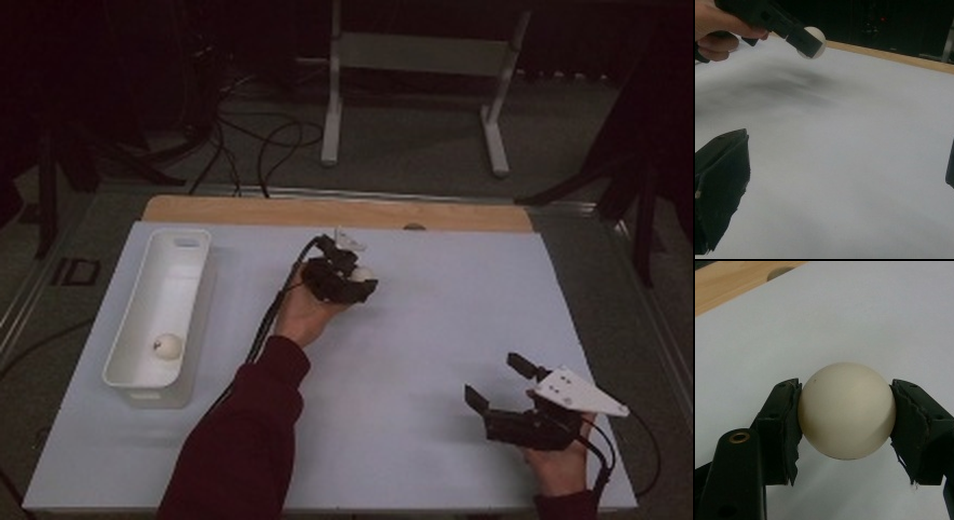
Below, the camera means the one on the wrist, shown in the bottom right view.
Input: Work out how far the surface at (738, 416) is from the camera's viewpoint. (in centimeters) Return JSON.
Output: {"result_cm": 17.1}
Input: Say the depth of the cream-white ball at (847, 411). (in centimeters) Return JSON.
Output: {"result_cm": 7.2}
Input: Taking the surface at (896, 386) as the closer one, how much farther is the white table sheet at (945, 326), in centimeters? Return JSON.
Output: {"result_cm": 14.4}
